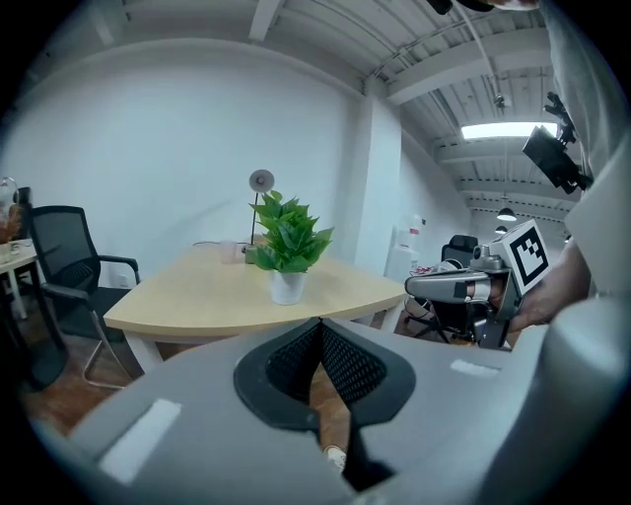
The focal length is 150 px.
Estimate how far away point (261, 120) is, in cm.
91.9
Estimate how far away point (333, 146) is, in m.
1.251
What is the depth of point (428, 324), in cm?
128.1
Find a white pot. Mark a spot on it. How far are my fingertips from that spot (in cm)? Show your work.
Where the fingertips would meet: at (328, 318), depth ≈ 11.0 cm
White pot: at (288, 286), depth ≈ 34.9 cm
Ahead = object depth - fingertip depth = 34.9 - 11.0 = 23.9 cm
Right of the fingertips ≈ -7.9 cm
Down from the fingertips ≈ 3.5 cm
Straight-line distance = sqrt(ahead^2 + right^2 + down^2) = sqrt(23.9^2 + (-7.9)^2 + 3.5^2) = 25.4 cm
